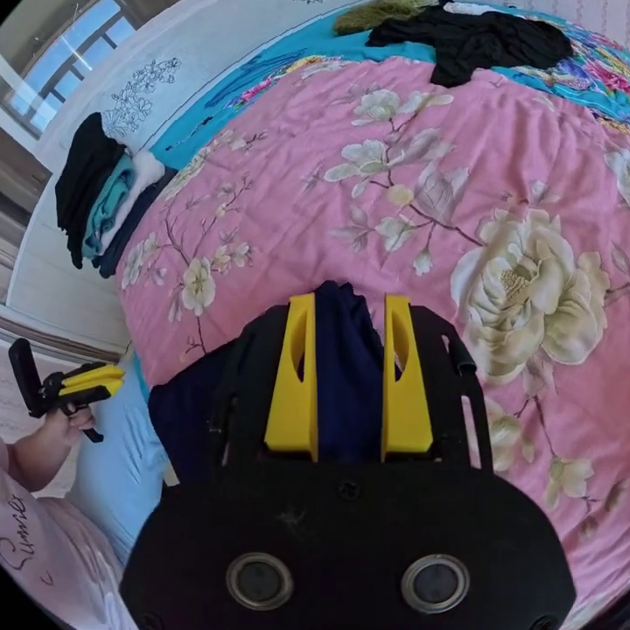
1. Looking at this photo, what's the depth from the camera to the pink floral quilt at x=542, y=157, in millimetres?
162 mm.
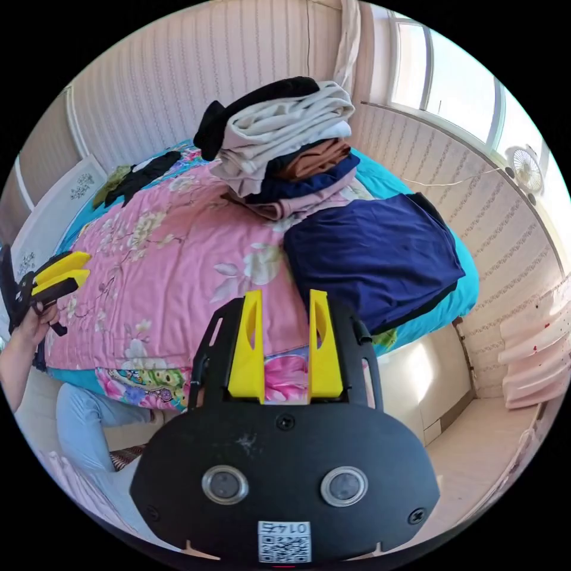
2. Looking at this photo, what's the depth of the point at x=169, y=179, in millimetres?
553 mm.
